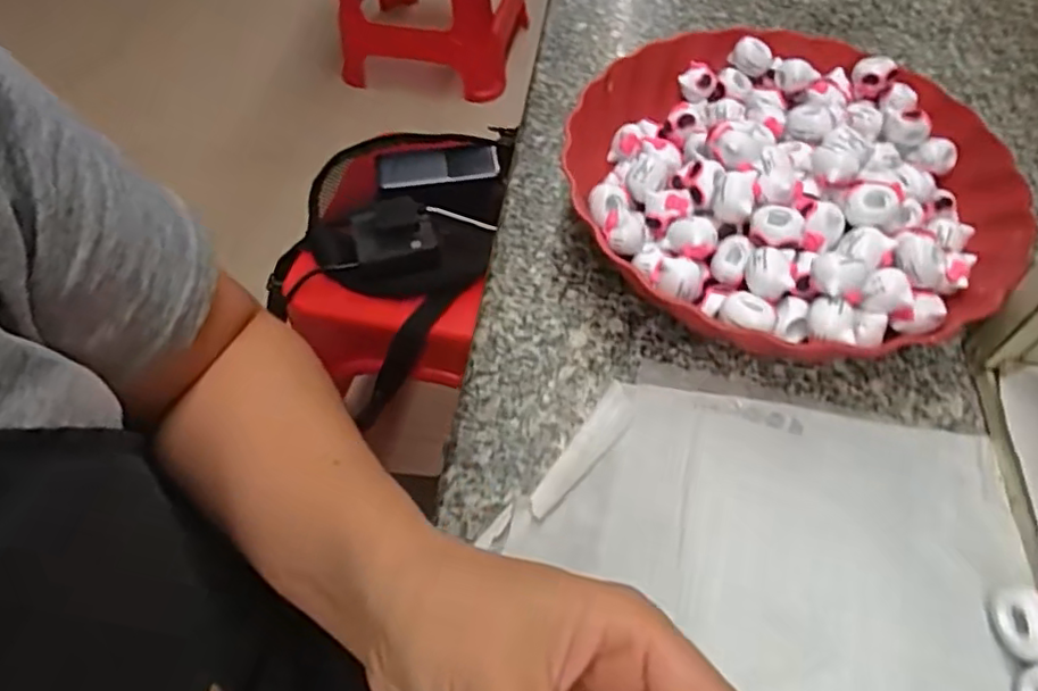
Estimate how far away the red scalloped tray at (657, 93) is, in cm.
37.8
